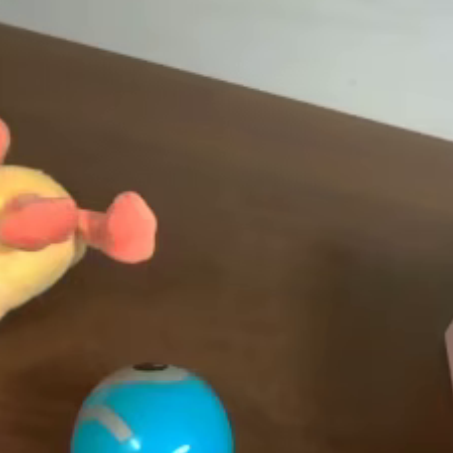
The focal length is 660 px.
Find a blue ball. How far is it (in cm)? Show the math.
Pixel: (152, 431)
Endpoints: (71, 444), (232, 444)
Size in the image = 232 - 71 = 161 px
Actual size ≈ 5.6 cm
Depth = focal length * actual size / size in the image = 660 * 5.6 / 161 = 23.0 cm
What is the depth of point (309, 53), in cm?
60.3
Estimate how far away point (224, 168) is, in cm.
48.2
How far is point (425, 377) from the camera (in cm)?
35.2
